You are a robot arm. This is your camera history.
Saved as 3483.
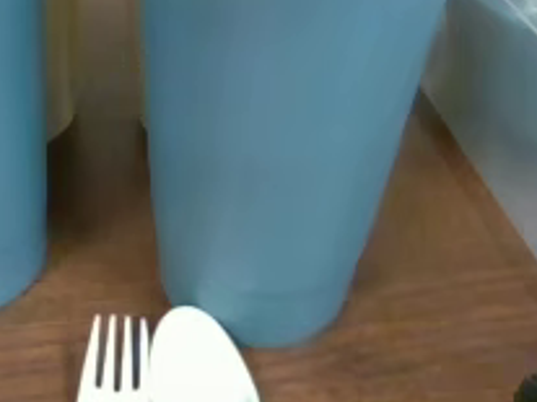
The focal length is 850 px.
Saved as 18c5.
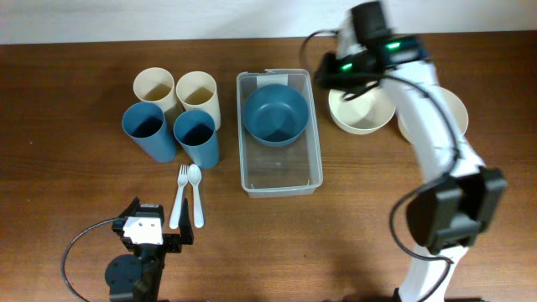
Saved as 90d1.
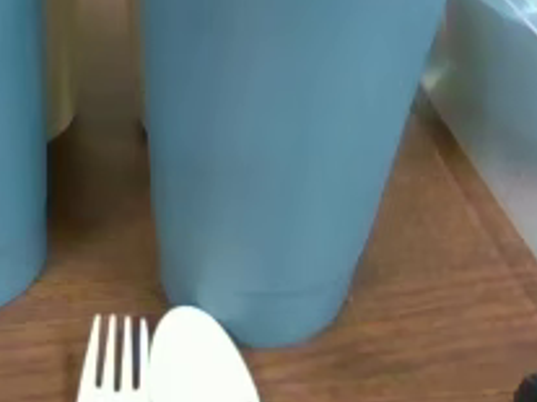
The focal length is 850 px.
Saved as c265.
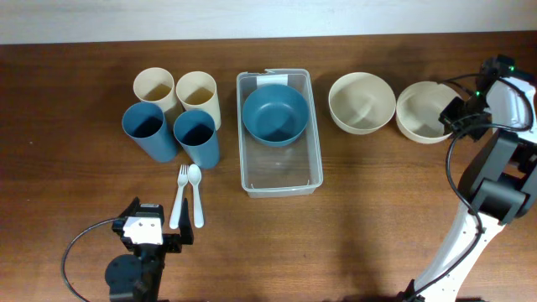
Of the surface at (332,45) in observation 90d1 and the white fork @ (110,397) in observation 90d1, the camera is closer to the surface at (332,45) in observation 90d1.
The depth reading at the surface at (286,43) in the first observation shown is 204 millimetres.
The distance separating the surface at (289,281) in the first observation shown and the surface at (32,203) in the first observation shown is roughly 92 millimetres.
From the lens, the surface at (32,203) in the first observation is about 288 millimetres away.
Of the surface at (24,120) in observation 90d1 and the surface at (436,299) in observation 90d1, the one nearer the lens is the surface at (24,120) in observation 90d1.
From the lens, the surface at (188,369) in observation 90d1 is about 278 millimetres away.
